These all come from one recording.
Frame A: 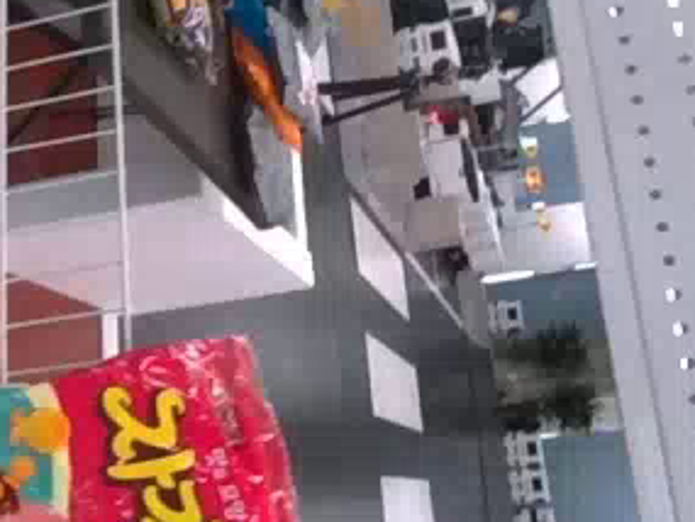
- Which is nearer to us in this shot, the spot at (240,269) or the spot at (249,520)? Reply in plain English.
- It's the spot at (249,520).
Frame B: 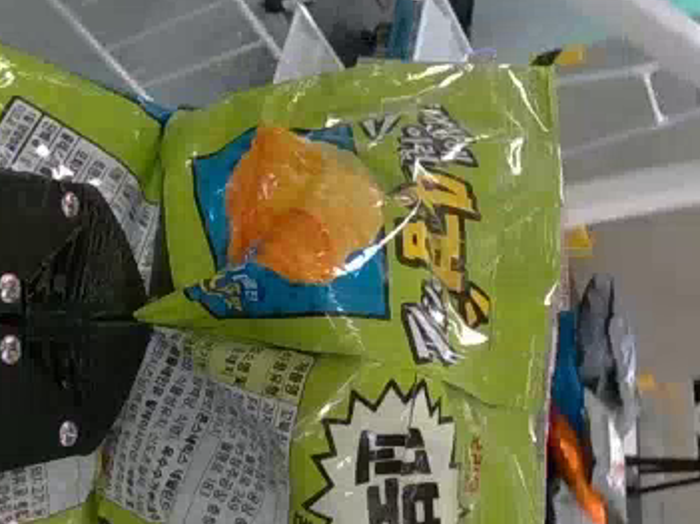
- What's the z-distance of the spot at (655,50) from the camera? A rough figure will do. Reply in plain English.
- 30cm from the camera.
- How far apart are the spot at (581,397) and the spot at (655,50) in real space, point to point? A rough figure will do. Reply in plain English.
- Roughly 122cm.
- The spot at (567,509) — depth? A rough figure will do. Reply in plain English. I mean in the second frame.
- Roughly 136cm from the viewpoint.
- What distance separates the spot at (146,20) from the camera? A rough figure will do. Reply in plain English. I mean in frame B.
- Depth: 182cm.
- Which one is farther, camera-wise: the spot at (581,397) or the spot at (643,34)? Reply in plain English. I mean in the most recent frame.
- That's the spot at (581,397).
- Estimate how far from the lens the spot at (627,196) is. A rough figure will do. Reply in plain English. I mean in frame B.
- Close to 37cm.
